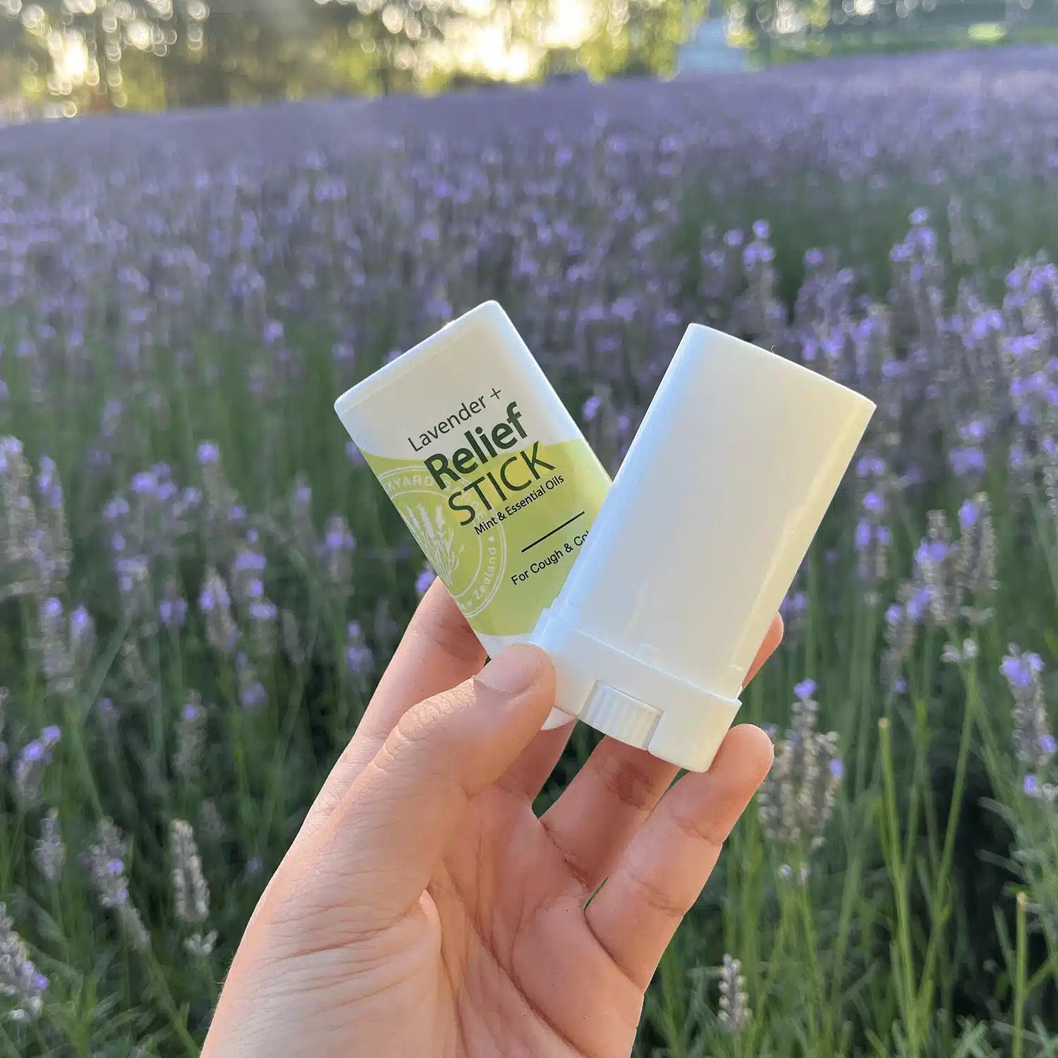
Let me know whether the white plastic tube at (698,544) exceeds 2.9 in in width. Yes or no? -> No.
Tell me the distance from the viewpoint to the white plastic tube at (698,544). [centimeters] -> 25.0 cm.
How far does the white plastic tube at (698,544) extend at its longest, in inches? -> 2.8 in.
